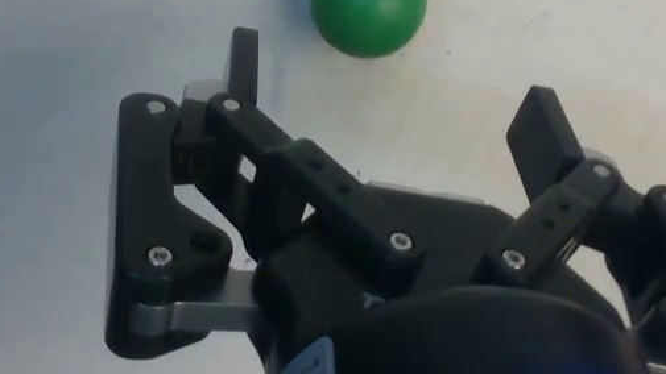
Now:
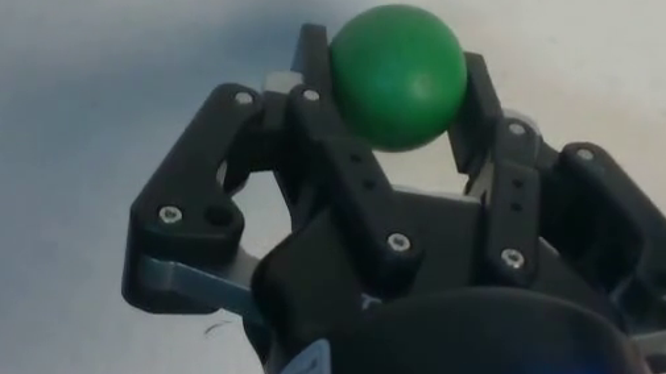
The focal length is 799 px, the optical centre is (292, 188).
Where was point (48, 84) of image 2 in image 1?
[117, 7]
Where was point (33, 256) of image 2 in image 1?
[89, 177]
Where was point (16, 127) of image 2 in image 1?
[84, 48]
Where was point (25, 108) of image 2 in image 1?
[94, 30]
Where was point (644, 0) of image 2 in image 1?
out of view
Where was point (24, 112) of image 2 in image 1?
[93, 33]
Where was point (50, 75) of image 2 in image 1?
out of view
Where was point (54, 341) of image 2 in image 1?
[102, 264]
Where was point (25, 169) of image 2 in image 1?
[89, 90]
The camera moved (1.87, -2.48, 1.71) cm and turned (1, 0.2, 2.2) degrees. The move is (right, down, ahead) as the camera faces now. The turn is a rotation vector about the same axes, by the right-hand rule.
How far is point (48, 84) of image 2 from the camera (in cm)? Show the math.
Same point in image 1: (117, 7)
Lens distortion: small
Corrected for the turn = (117, 7) rotated by (-1, -0.2, -2.2) degrees = (108, 28)
Shift in x = 108 - 48 = 60 px
Pixels from centre = 108 - 292 = -184 px
Depth = (focal length * move right - pixels from centre * move ahead) / shift = (799 * 1.87 - (-184) * 1.71) / 60 = (1494.13 - (-314.64)) / 60 = 1808.77 / 60 = 30.1 cm
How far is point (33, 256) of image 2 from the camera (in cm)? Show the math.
Same point in image 1: (89, 177)
Lens distortion: small
Corrected for the turn = (89, 177) rotated by (-1, -0.2, -2.2) degrees = (86, 199)
Shift in y = 199 - 256 = -57 px
Pixels from centre = 199 - 188 = 11 px
Depth = (focal length * move down - pixels from centre * move ahead) / shift = (799 * (-2.48) - 11 * 1.71) / (-57) = (-1981.52 - 18.81) / (-57) = -2000.33 / (-57) = 35.1 cm
